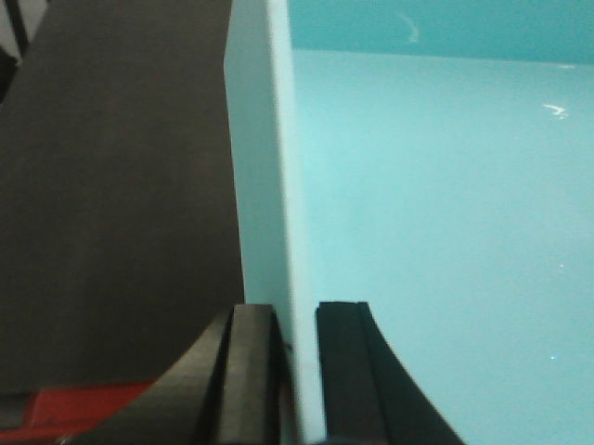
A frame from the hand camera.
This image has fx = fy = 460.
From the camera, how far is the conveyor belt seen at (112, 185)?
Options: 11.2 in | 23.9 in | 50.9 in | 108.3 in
23.9 in
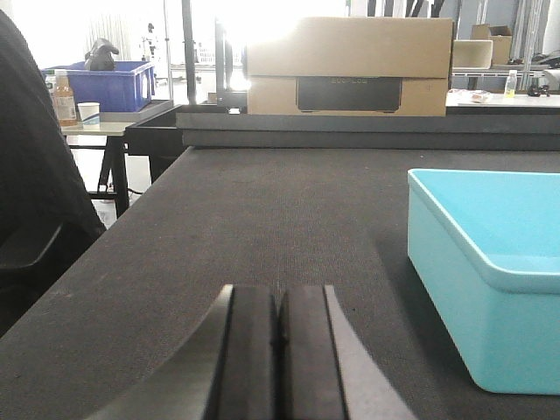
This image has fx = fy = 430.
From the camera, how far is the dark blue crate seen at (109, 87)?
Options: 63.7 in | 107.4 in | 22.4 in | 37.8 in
63.7 in
